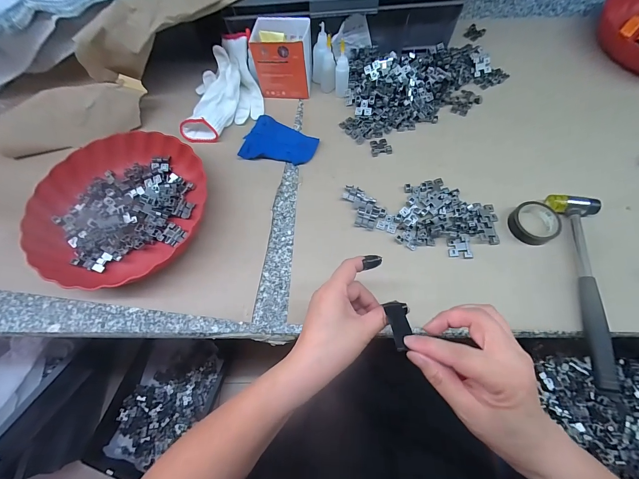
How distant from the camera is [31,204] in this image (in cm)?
41.0

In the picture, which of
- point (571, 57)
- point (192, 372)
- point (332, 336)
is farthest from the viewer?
point (192, 372)

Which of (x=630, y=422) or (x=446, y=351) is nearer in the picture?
(x=446, y=351)

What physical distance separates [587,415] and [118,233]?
800mm

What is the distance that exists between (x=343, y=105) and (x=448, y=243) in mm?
310

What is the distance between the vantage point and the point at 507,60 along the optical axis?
552 mm

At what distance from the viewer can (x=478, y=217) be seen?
410 millimetres

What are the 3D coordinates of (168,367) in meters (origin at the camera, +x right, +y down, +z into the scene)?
(-0.549, 0.469, 1.048)

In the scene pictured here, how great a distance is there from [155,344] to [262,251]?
35.89 inches

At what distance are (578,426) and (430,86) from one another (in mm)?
623

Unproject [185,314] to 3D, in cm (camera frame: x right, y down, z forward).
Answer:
(-17.7, 10.0, 38.0)

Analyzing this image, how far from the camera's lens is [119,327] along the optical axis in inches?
14.92

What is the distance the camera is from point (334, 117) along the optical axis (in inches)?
20.10

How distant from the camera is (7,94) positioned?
0.561 m

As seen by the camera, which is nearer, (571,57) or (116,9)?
(116,9)

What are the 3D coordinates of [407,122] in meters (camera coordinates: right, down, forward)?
(0.152, -0.199, 0.493)

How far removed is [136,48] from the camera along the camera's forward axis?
452 millimetres

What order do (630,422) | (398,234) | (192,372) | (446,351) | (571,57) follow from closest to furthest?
(446,351), (398,234), (630,422), (571,57), (192,372)

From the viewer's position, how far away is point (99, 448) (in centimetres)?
97.2

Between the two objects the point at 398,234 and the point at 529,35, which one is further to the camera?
the point at 529,35

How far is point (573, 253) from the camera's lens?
1.259 ft

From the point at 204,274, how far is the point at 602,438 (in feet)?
2.210

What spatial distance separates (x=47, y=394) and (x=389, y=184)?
41.37 inches
